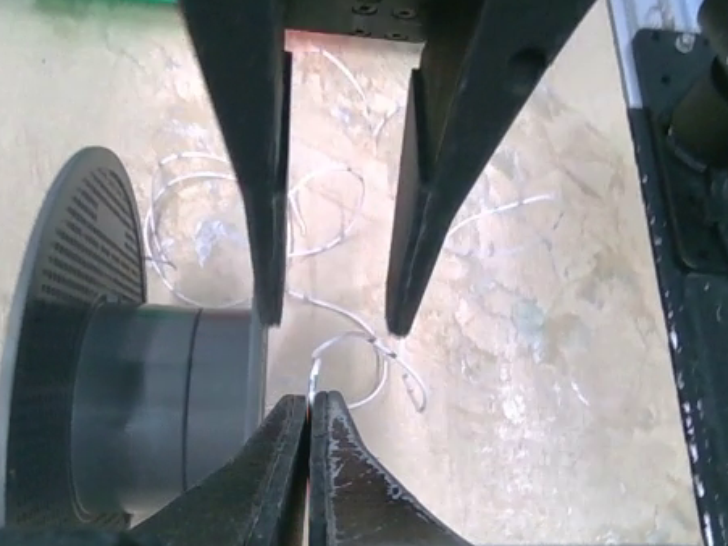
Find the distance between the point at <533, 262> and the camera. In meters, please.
0.439 m, roughly.
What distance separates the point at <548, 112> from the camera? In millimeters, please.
493 mm.
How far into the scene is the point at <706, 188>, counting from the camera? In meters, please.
About 0.468 m.
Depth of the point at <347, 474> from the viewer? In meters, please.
Close to 0.097 m.
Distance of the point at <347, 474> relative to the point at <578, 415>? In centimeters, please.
Just about 33.2 cm.
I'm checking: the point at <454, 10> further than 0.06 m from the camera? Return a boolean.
true
